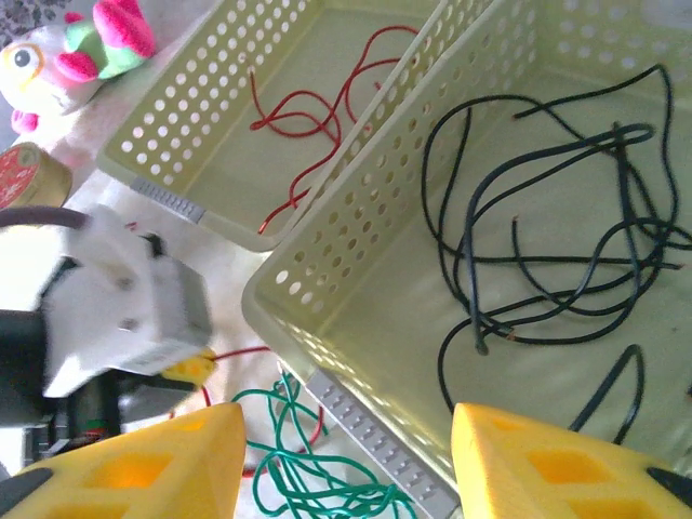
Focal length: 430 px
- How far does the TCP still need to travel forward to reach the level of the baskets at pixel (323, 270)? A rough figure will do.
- 0.17 m
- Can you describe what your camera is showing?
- Two pale green plastic baskets, one holding red wire and the other black cables, sit near a tangle of green wire, a plush toy and another gripper, with your yellow fingers at the bottom.
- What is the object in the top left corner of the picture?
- It is a stuffed toy with pink, white and green parts and a big round eye.
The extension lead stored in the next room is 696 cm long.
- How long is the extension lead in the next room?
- 696 cm
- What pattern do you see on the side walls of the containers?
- The walls are covered with rows of small round holes.
